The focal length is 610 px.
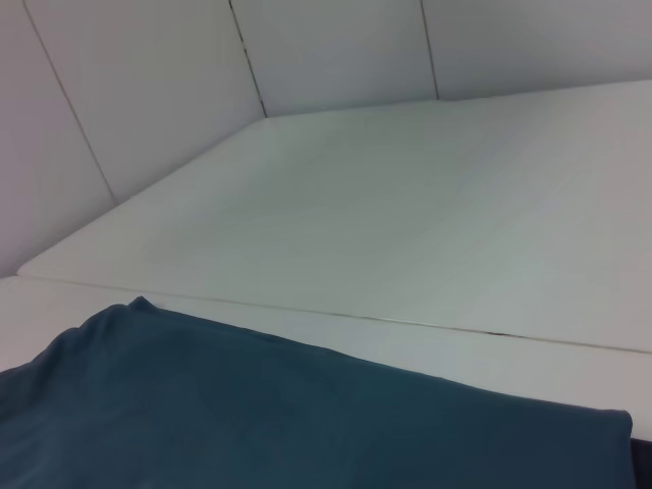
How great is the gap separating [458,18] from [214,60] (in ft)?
1.515

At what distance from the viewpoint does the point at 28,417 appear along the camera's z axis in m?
0.532

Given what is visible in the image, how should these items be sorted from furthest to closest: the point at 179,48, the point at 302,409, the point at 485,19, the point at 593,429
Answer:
1. the point at 179,48
2. the point at 485,19
3. the point at 302,409
4. the point at 593,429

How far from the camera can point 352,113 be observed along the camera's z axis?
1.133 m

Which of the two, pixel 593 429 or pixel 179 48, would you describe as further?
pixel 179 48

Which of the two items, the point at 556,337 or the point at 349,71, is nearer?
the point at 556,337

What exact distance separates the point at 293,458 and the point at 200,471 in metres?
0.067

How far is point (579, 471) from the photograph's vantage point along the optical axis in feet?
1.096

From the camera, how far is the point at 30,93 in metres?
0.903

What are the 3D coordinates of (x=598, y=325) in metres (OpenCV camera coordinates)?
(0.191, 0.056, 0.446)

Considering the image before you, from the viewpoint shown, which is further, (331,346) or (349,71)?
(349,71)

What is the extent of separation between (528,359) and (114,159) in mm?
799

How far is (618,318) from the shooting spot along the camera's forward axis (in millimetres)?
447

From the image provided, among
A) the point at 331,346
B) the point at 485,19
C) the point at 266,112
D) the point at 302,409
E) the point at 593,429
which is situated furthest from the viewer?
the point at 266,112

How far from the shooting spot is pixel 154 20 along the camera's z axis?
41.55 inches

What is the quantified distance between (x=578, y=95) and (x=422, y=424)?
0.670 m

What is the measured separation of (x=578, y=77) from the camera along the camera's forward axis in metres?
0.921

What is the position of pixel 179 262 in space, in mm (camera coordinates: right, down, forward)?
(-184, 19, 749)

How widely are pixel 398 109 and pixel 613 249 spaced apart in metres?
0.614

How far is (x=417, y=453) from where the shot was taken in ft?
1.240

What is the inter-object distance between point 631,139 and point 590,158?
0.199 ft

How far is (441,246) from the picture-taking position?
0.610m

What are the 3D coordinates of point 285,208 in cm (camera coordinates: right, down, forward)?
(-6.1, -5.1, 81.3)
